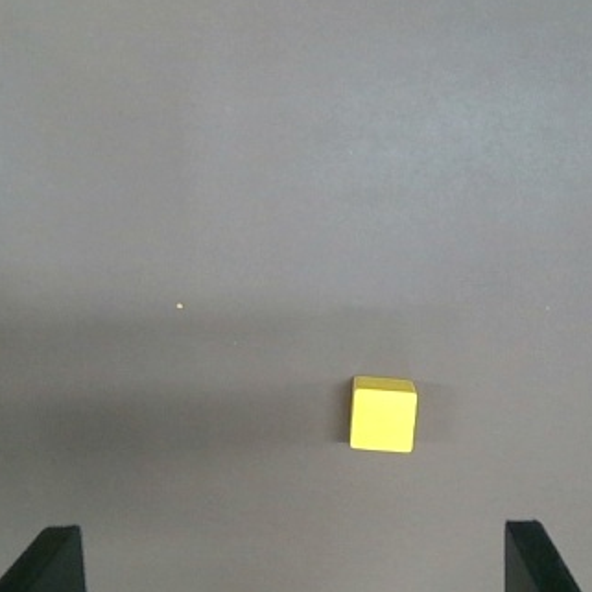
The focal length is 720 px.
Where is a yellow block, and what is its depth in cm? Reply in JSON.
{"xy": [382, 414], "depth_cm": 55.9}
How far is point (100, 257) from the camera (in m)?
0.599
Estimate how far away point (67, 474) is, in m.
0.620
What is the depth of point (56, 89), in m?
0.585
